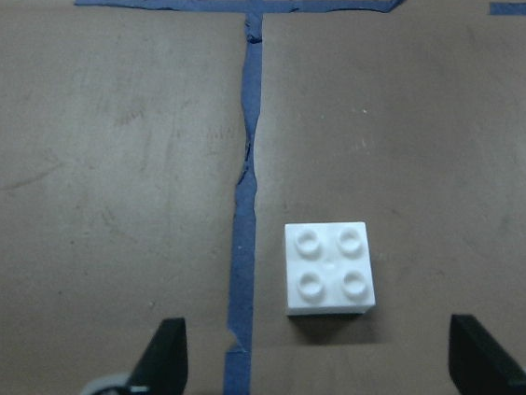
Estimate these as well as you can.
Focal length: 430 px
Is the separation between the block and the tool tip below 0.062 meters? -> Yep
